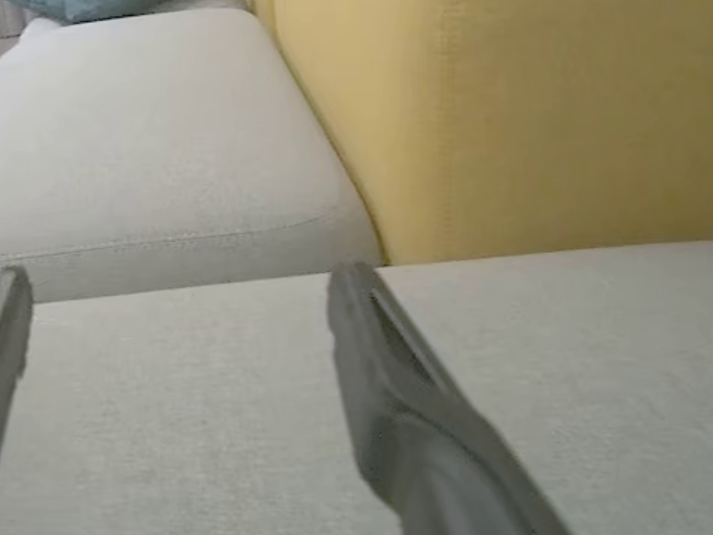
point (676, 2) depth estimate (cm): 55.0
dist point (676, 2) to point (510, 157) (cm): 14.5
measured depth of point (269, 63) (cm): 109.8
